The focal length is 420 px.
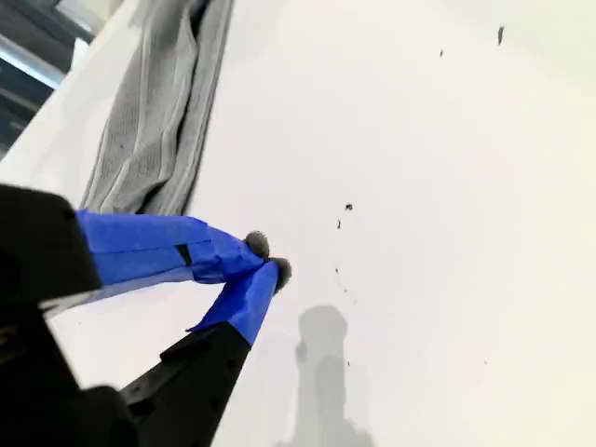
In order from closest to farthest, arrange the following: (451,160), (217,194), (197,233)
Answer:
(197,233) → (451,160) → (217,194)

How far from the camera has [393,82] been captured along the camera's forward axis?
0.611 feet

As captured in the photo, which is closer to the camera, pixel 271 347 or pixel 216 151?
pixel 271 347

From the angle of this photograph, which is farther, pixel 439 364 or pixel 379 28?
pixel 379 28

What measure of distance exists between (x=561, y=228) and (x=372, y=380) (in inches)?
2.99

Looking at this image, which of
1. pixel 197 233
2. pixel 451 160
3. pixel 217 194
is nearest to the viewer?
pixel 197 233

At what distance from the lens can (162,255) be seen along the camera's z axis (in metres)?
0.09

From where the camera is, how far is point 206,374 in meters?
0.09

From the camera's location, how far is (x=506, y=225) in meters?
0.14

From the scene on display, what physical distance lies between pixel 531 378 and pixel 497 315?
0.062ft

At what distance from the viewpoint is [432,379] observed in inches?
5.15

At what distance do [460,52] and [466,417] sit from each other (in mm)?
134

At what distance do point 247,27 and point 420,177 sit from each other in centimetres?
19.0

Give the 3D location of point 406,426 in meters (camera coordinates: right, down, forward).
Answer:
(0.032, 0.063, 0.130)

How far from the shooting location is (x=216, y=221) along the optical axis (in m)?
0.23

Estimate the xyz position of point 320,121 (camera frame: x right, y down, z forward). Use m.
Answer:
(0.010, -0.050, 0.208)

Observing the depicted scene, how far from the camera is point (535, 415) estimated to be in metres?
0.11

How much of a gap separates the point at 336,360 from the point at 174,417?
0.279ft

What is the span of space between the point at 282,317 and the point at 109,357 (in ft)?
0.43

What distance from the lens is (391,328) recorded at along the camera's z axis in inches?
5.72

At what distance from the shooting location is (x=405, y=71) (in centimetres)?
18.4

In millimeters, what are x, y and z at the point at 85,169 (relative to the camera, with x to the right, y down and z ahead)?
(-205, -51, 402)

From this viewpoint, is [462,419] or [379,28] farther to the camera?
[379,28]
